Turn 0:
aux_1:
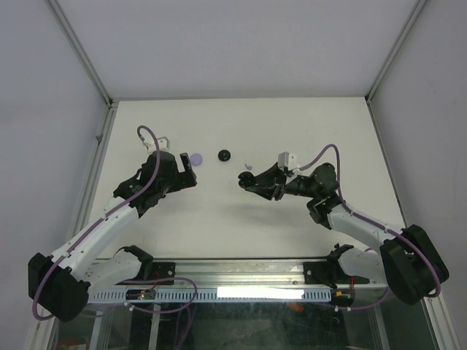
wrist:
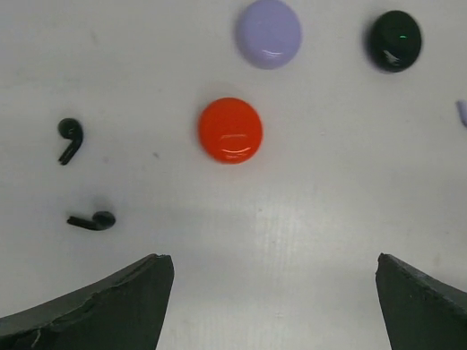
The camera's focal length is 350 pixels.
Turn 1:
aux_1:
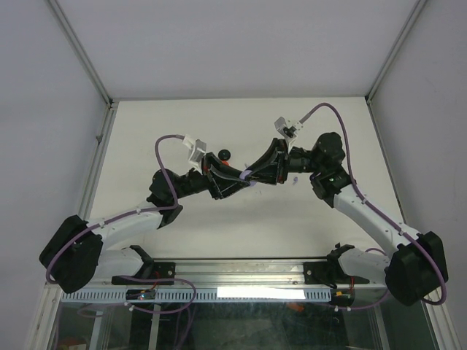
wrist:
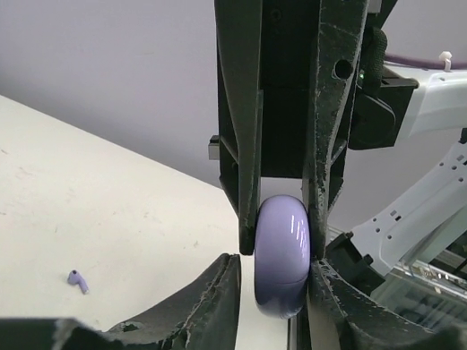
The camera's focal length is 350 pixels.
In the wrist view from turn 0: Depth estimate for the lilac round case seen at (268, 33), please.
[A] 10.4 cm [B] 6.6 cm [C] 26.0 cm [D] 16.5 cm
[C]
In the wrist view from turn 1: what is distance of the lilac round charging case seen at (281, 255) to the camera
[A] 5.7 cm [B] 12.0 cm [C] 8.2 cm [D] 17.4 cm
[B]
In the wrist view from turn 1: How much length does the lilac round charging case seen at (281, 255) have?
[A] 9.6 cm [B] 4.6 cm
[B]
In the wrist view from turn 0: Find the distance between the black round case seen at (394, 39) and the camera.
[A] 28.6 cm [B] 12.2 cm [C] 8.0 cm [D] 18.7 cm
[A]
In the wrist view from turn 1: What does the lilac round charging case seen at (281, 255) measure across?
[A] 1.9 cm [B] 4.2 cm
[A]
